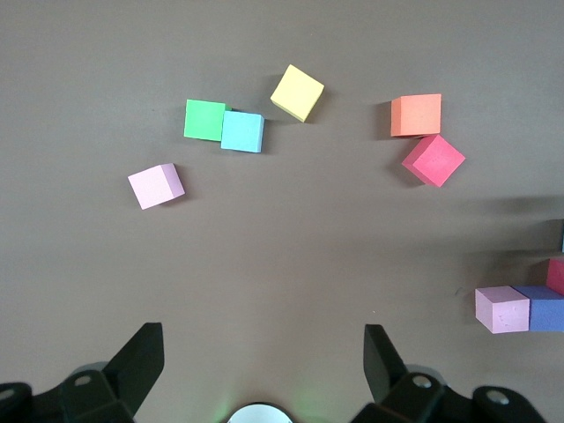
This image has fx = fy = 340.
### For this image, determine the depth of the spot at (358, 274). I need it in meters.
0.648 meters

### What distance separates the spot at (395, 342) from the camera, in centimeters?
67.3 centimeters

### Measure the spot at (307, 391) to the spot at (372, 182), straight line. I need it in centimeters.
44.5 centimeters

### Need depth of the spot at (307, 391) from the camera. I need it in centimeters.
70.1 centimeters

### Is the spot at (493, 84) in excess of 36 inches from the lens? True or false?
false

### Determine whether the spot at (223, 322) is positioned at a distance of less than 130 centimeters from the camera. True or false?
true

